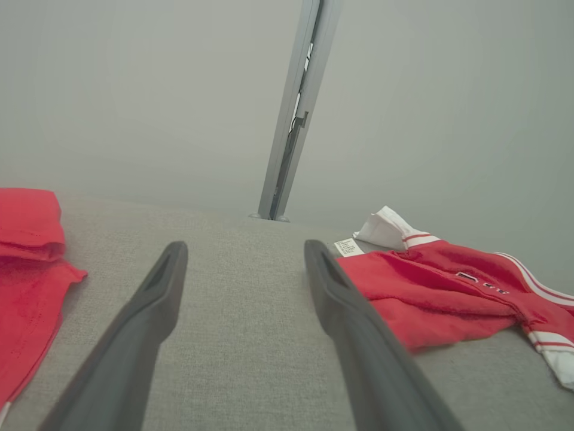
**What's the camera depth reading for the spot at pixel (217, 346)?**
221 millimetres

**Camera-to-spot at pixel (31, 315) range?**
187 millimetres

**How far back from the lens is the spot at pixel (134, 66)?**
541 millimetres

**Depth order question: does the spot at pixel (531, 327) come after the spot at pixel (112, 196) going away from the camera? Write 1 for yes and 0 for no.**
0

**Along the viewing direction, how far away is the spot at pixel (280, 239)?**
397 millimetres

**what's the real distance the spot at pixel (217, 346) to the spot at pixel (31, 315)**
135 millimetres

